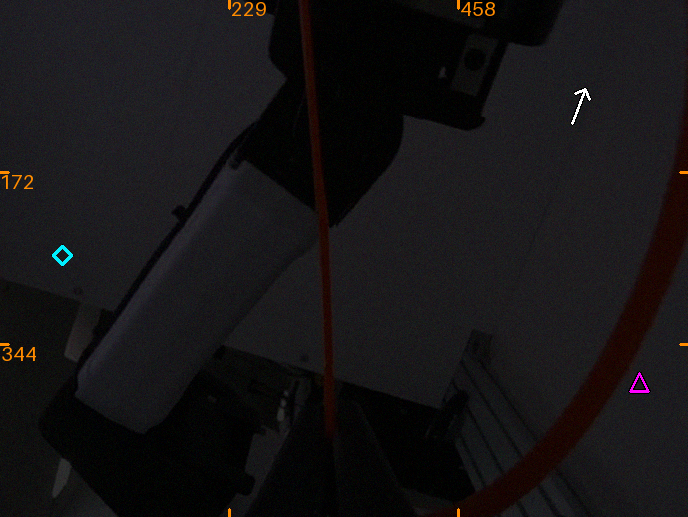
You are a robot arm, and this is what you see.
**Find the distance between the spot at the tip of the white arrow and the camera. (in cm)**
Approximately 78.1 centimetres.

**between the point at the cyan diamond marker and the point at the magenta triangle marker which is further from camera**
Farther: the point at the cyan diamond marker

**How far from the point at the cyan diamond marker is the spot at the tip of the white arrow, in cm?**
Approximately 86.5 centimetres.

